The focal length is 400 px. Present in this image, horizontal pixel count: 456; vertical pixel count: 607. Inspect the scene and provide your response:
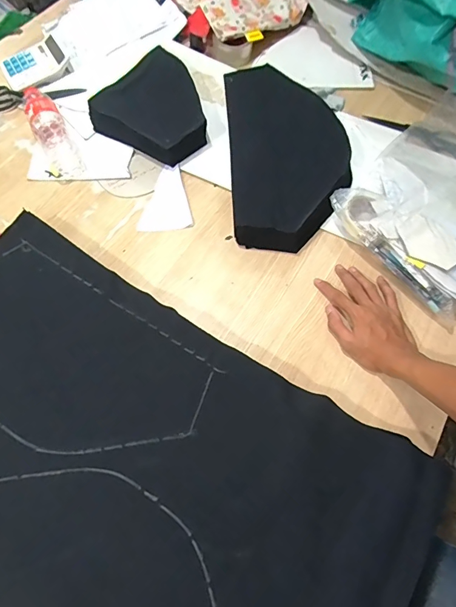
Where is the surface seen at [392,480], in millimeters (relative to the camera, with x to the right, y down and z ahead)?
(205, 221, 497)

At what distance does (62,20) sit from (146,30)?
0.208 metres

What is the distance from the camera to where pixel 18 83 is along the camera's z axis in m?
0.883

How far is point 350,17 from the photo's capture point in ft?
3.058

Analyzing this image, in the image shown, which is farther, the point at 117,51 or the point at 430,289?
the point at 117,51

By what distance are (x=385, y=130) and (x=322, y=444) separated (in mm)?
671

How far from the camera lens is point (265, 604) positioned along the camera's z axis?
0.440 meters

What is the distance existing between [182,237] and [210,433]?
358 millimetres

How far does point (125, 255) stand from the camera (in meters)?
0.704

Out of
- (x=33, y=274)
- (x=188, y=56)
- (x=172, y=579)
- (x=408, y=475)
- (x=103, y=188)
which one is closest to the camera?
(x=172, y=579)

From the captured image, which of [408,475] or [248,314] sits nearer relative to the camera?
[408,475]

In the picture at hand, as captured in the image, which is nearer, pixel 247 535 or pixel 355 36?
pixel 247 535

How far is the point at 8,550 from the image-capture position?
0.466 metres

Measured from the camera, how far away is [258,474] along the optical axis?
1.632ft

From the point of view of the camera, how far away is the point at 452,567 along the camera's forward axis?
573mm

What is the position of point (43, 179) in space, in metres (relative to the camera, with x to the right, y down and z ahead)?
(-0.359, -0.242, 0.772)

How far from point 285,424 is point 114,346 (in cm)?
26.1

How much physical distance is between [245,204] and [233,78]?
312 millimetres

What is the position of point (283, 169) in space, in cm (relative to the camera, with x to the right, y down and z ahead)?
(10.0, -24.1, 71.5)

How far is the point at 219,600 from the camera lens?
1.457ft

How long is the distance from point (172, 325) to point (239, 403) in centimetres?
14.7

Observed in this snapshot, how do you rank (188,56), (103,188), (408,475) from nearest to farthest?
1. (408,475)
2. (103,188)
3. (188,56)

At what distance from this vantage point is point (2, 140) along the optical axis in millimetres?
820
